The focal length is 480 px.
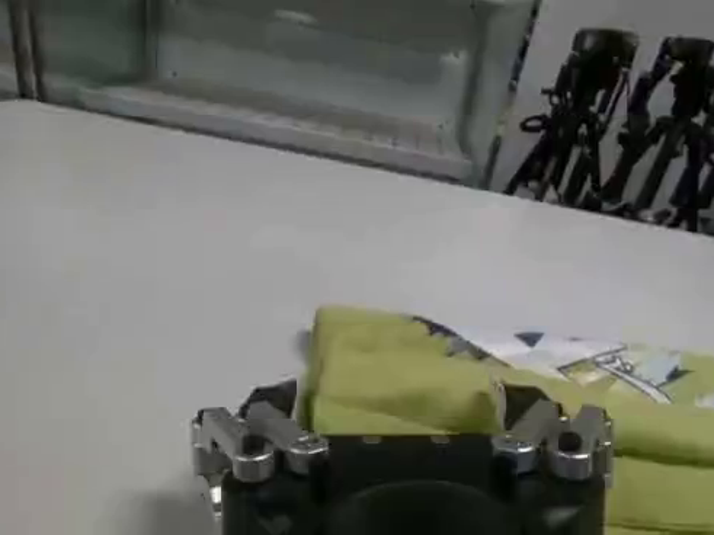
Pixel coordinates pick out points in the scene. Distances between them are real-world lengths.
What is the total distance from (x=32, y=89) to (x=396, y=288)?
1019 mm

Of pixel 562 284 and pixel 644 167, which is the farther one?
pixel 644 167

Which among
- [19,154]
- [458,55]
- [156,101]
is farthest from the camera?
[458,55]

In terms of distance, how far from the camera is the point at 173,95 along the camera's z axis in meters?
1.222

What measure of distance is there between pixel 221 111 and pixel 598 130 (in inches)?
34.10

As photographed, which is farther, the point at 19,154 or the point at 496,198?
the point at 496,198

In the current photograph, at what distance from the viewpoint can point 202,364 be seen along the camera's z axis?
24.5cm

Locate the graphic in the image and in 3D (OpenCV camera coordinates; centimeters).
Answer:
[585,364], at (13.9, 5.9, 28.7)

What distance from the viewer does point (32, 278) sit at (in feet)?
0.945

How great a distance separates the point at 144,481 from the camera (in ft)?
0.591

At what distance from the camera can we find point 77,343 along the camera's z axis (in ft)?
0.796

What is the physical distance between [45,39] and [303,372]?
1.087m

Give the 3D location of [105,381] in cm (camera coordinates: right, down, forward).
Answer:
(-11.6, 5.3, 22.3)

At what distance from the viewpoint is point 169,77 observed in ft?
4.620

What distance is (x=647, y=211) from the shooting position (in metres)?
1.320

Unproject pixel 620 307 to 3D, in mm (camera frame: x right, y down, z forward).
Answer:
(220, 33, 394)

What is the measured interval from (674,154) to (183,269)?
1318 mm

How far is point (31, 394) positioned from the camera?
20.8cm
